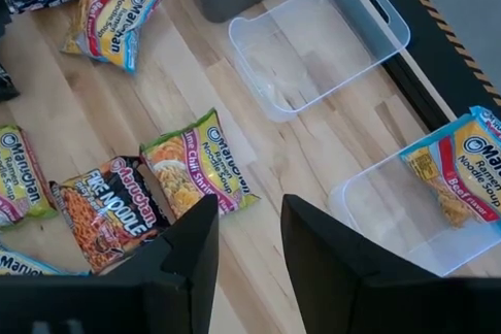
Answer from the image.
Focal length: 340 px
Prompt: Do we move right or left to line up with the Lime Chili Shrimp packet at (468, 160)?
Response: right

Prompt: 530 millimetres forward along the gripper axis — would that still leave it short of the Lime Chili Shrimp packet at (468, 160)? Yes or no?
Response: no

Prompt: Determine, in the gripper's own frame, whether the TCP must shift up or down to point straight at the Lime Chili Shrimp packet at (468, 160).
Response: down

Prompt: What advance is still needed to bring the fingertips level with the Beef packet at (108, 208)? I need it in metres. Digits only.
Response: 0.253

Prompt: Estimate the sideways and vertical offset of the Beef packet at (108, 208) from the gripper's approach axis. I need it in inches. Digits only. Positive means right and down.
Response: [-5.7, 5.7]

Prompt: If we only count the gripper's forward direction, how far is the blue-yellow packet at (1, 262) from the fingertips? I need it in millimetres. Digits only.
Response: 232

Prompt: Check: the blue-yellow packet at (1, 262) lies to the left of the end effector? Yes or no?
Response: yes

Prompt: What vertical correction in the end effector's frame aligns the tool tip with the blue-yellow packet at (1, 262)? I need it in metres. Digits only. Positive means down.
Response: 0.208

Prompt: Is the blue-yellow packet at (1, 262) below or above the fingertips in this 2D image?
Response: below

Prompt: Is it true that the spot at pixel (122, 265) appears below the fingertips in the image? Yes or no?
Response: yes

